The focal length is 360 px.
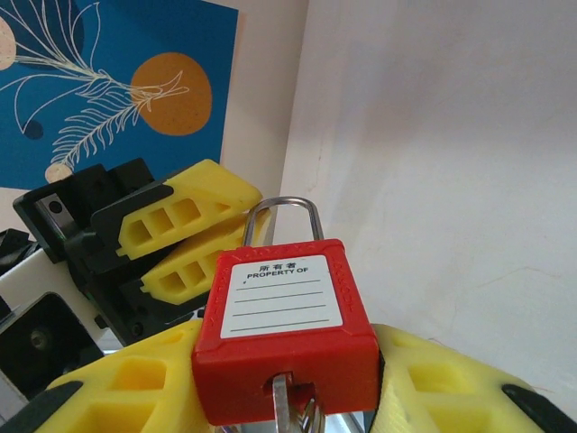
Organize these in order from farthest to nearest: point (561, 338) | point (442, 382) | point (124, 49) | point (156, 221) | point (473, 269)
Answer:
point (124, 49) → point (473, 269) → point (561, 338) → point (156, 221) → point (442, 382)

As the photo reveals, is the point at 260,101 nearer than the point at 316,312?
No

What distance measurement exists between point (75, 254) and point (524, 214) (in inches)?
9.60

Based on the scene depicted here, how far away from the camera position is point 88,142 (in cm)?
69.1

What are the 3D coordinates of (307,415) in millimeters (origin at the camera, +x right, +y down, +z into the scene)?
(4, 42, 74)

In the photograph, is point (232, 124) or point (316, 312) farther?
point (232, 124)

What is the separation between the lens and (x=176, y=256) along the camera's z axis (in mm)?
160

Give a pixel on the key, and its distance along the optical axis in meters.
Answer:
[281,405], 0.071 meters

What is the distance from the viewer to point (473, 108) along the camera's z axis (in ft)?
0.84

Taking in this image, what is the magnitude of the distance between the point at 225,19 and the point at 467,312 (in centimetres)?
69.6

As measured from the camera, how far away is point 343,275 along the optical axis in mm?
88

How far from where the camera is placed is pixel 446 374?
0.07 m

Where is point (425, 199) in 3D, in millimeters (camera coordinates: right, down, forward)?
(118, -14, 298)

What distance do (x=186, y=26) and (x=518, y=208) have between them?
2.264ft

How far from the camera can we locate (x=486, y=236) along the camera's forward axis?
0.771ft

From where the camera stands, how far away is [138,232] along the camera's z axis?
0.16 meters

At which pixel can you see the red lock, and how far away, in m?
[285,316], 0.078 m

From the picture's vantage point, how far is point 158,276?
16.0cm

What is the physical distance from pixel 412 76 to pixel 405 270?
18.3 cm
